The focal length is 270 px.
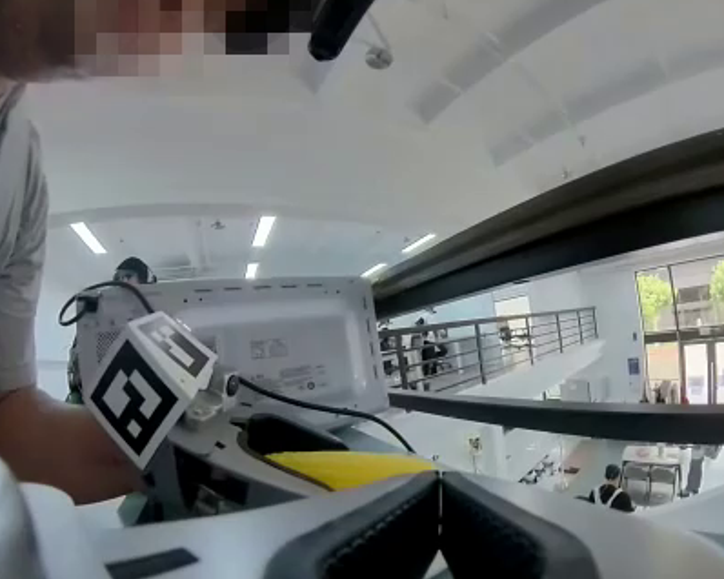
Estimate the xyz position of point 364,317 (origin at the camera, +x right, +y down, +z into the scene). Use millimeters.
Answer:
(4, 47, 467)

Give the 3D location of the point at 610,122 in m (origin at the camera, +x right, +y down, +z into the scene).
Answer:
(3.053, -2.412, 2.450)

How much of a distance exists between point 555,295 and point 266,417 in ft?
18.653

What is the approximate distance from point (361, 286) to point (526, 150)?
163.78 inches

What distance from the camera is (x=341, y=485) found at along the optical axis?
0.176 meters

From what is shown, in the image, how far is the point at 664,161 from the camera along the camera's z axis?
11.1cm

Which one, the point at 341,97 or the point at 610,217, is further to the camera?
the point at 341,97

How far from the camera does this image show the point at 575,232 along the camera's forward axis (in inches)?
7.14

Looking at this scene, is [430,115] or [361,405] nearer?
[361,405]

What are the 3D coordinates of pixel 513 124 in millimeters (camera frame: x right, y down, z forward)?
(1901, -2343, 3138)

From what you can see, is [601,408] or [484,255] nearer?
[601,408]

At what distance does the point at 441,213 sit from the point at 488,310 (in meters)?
2.150

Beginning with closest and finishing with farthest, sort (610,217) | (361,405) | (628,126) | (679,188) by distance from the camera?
1. (679,188)
2. (610,217)
3. (361,405)
4. (628,126)

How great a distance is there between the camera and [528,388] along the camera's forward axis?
3.260 metres

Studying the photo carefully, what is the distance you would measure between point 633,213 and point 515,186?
4.742 meters

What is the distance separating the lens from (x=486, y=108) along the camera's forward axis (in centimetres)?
291.5

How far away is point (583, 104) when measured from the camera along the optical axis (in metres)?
2.486

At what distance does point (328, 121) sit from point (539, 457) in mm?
5744

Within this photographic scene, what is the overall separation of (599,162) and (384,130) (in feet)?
11.634

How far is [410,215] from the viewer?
9.726 feet

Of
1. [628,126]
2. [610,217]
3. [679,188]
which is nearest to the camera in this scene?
[679,188]

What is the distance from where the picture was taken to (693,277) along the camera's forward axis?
9.816 ft

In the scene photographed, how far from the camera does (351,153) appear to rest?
2814 millimetres
